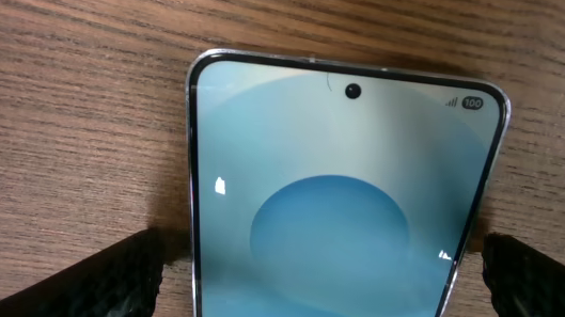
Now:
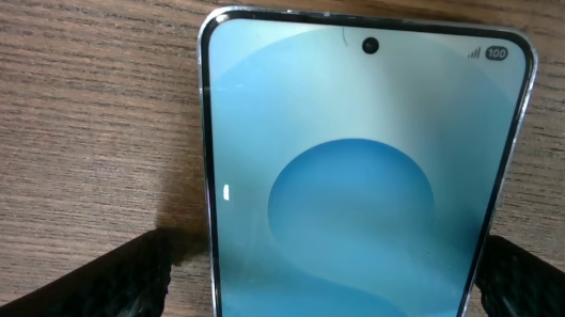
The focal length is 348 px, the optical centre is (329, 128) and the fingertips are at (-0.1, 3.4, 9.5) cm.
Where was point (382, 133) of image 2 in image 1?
[364, 172]
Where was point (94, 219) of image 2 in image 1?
[79, 237]
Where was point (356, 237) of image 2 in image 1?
[334, 262]
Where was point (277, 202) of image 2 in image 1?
[260, 228]
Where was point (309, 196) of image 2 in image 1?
[290, 225]
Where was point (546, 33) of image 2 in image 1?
[521, 81]
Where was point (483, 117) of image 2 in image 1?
[459, 159]
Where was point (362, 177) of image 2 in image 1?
[343, 209]
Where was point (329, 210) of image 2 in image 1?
[309, 238]
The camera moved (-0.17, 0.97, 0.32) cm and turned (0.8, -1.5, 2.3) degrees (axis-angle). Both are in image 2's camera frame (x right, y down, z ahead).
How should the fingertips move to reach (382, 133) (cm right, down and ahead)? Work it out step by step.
Same point in image 1: (364, 172)
Lens distortion: small
Without the rotation = (364, 172) rotated by (-0.8, 1.5, -2.3) degrees = (375, 175)
Disparity in y = 175 - 133 = 42 px
Pixels from centre = 175 - 128 = 47 px
Depth = (focal length × move down - pixels from centre × move ahead) / disparity = (348 × 0.97 - 47 × 0.32) / 42 = (337.56 - 15.04) / 42 = 322.52 / 42 = 7.7 cm
Right of the camera = (x - centre x) × depth / focal length = (382 - 329) × 7.7 / 348 = 1.2 cm
Down from the camera = (y - centre y) × depth / focal length = (133 - 128) × 7.7 / 348 = 0.1 cm
Offset = (right, down, depth) - fingertips = (1.2, 0.1, 7.7) - (-0.1, 3.4, 9.5) = (1.3, -3.3, -1.8) cm
Is that point where the fingertips would close? no
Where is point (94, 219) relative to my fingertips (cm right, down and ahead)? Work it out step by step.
Same point in image 1: (79, 237)
Lens distortion: small
Without the rotation = (79, 237) rotated by (-0.8, 1.5, -2.3) degrees = (96, 250)
Disparity in y = 250 - 219 = 31 px
Pixels from centre = 250 - 128 = 122 px
Depth = (focal length × move down - pixels from centre × move ahead) / disparity = (348 × 0.97 - 122 × 0.32) / 31 = (337.56 - 39.04) / 31 = 298.52 / 31 = 9.6 cm
Right of the camera = (x - centre x) × depth / focal length = (94 - 329) × 9.6 / 348 = -6.5 cm
Down from the camera = (y - centre y) × depth / focal length = (219 - 128) × 9.6 / 348 = 2.5 cm
Offset = (right, down, depth) - fingertips = (-6.5, 2.5, 9.6) - (-0.1, 3.4, 9.5) = (-6.4, -0.9, 0.1) cm
Is that point where the fingertips would close? no
